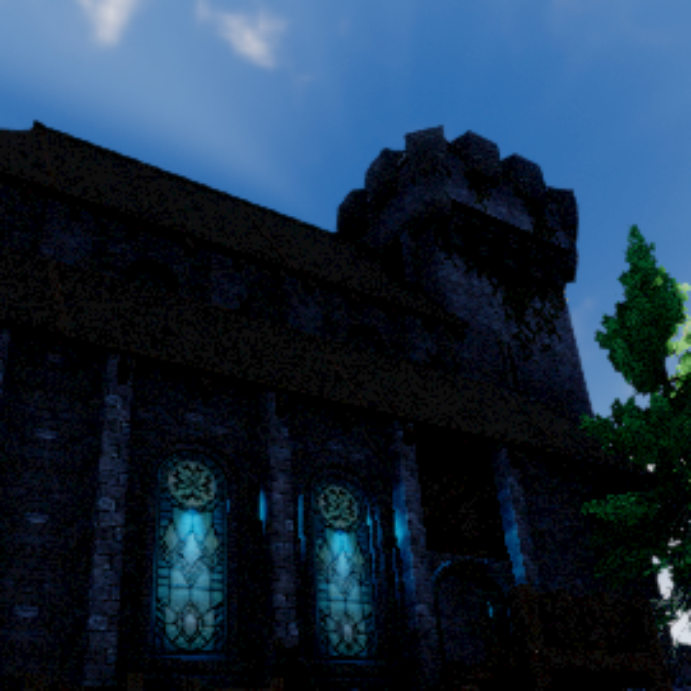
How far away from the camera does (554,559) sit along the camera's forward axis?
18.5m

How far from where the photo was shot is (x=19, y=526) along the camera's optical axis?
13.1 metres

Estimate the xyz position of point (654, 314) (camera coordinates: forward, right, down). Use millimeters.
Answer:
(19520, 7651, -766)

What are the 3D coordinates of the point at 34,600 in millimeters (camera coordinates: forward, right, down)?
(12632, -4604, 3872)

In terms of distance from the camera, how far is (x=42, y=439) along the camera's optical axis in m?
14.1

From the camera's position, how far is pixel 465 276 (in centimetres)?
2772

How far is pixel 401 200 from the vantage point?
98.6 ft

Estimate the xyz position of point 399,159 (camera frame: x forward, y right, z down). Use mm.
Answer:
(31376, 2179, -6813)

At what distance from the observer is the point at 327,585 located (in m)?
15.3

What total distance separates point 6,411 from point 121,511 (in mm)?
2482

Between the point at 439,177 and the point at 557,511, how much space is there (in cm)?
1373

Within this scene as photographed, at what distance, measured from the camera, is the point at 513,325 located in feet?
90.9

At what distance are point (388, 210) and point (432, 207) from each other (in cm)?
272

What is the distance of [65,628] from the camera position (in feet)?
41.4

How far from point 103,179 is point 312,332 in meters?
6.77

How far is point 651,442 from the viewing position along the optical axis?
1737 cm

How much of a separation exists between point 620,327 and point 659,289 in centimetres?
173
